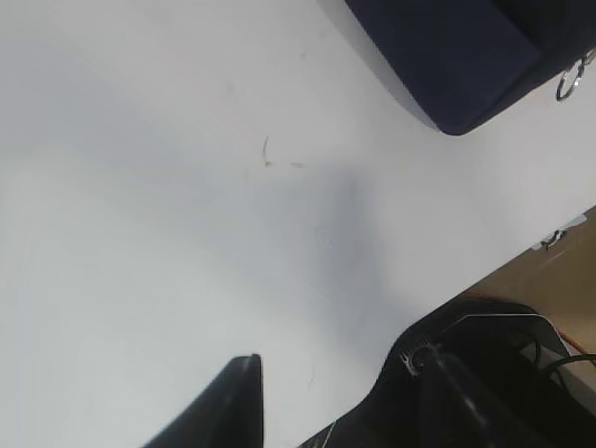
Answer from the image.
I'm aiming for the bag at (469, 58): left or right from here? Right, I think.
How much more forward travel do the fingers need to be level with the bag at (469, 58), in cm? About 22.7 centimeters along the axis.
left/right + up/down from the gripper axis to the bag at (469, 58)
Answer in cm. Go 7.2 centimeters right and 6.2 centimeters up.
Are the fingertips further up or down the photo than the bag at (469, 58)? In the photo, the fingertips appear further down.
